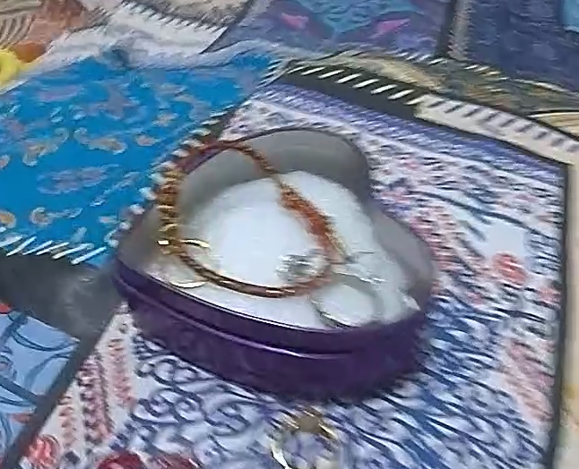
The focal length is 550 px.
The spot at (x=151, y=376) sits 7 inches from the camera.
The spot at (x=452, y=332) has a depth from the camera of 7 inches.
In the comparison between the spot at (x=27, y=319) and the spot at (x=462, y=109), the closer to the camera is the spot at (x=27, y=319).
